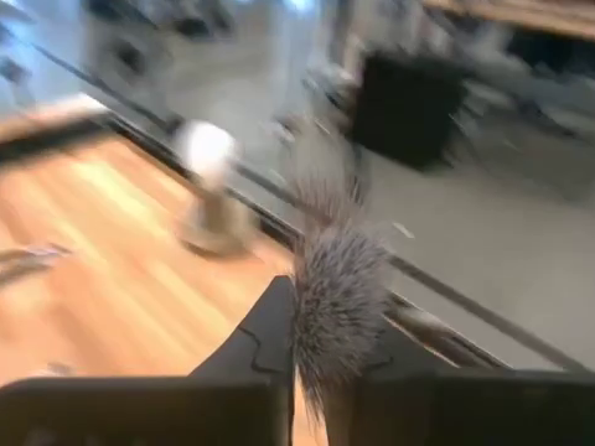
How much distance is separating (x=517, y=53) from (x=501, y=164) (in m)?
0.82

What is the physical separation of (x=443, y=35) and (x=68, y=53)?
2668mm

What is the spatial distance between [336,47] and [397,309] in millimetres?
3138

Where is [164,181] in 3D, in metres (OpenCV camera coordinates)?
(-0.206, -0.064, 0.604)

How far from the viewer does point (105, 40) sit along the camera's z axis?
8.829 feet

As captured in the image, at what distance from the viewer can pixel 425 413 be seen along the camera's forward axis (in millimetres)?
46

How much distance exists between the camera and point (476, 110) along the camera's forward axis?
124.66 inches

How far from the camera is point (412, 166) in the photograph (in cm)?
256.6

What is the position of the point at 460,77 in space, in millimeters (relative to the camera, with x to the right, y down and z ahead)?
(855, -771, 2206)

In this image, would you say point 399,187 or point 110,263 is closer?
point 110,263

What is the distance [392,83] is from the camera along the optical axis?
2.32 metres

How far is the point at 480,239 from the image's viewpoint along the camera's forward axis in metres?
2.08

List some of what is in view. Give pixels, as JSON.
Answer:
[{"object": "brush", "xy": [337, 297]}]

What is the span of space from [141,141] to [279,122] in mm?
2228

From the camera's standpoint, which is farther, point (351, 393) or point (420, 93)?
point (420, 93)

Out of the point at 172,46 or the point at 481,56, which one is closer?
the point at 481,56

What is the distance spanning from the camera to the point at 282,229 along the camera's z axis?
531mm

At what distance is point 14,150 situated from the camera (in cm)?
59.2
